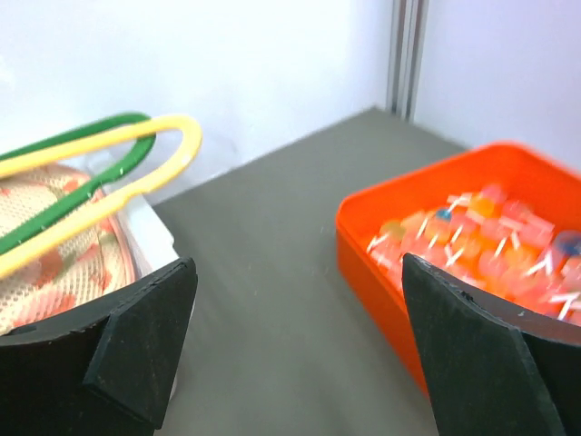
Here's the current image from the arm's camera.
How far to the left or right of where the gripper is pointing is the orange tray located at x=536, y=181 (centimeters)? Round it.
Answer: For the orange tray located at x=536, y=181: 21 cm right.
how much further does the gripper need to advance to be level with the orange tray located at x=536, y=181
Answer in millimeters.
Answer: Around 141 mm forward.
